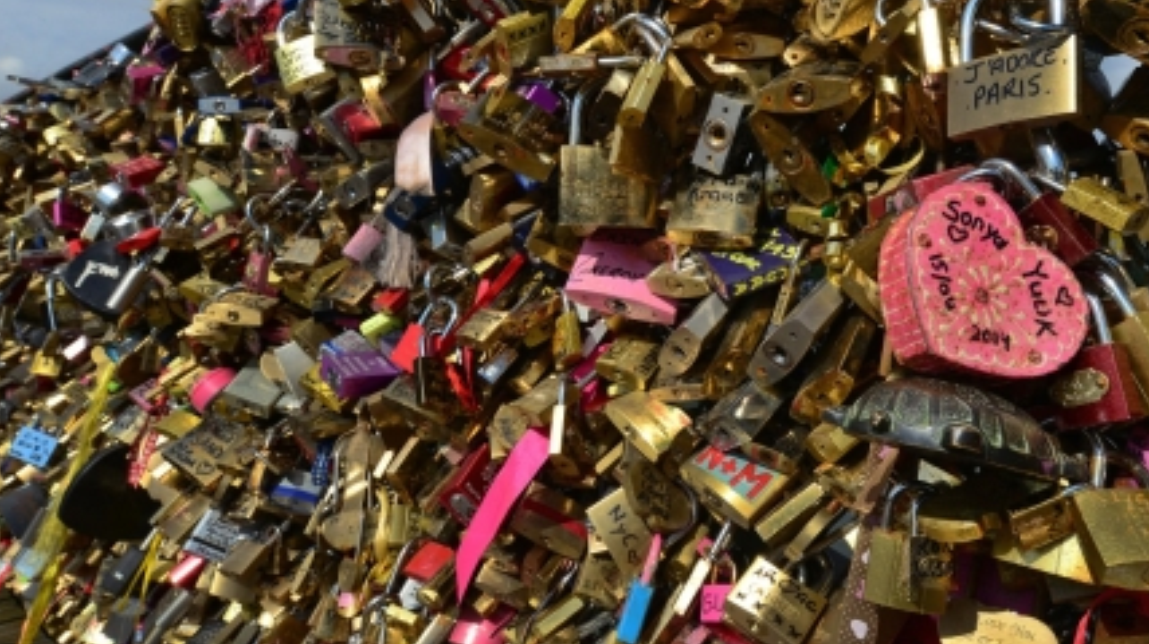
| Distance (the red padlock at x=1096, y=382, the heart-shaped padlock at x=975, y=291) | 1.8 in. |
| the red padlock at x=1096, y=382 camera distance | 11.9 in. |
| nearer to lens (the heart-shaped padlock at x=975, y=291 / point x=849, y=46) | The heart-shaped padlock at x=975, y=291. |
| point x=618, y=532 depth value | 18.0 in. |
